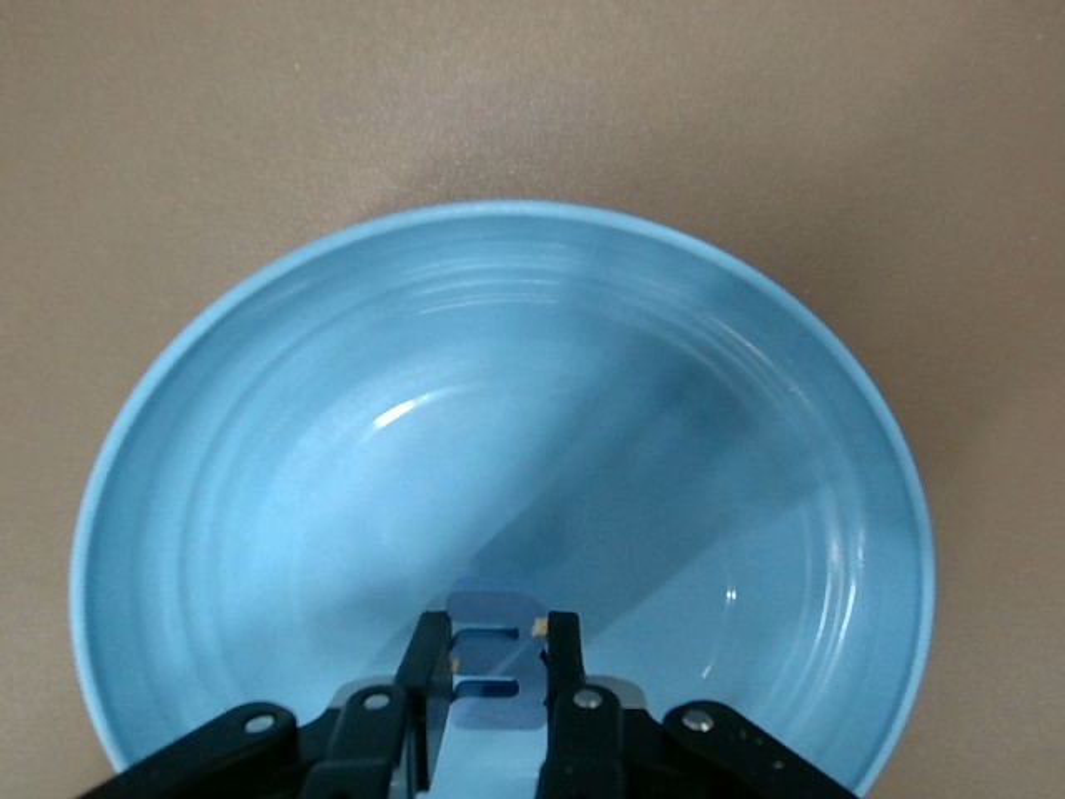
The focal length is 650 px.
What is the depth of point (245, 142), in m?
0.149
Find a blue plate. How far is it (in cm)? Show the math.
Pixel: (248, 435)
Endpoints: (90, 478), (925, 505)
Apparent size = sqrt((925 - 90)**2 + (505 - 478)**2) = 835 px
True size ~ 18.2 cm
Depth = focal length * true size / apparent size = 650 * 18.2 / 835 = 14.2 cm
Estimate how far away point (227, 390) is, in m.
0.146
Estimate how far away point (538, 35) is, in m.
0.148
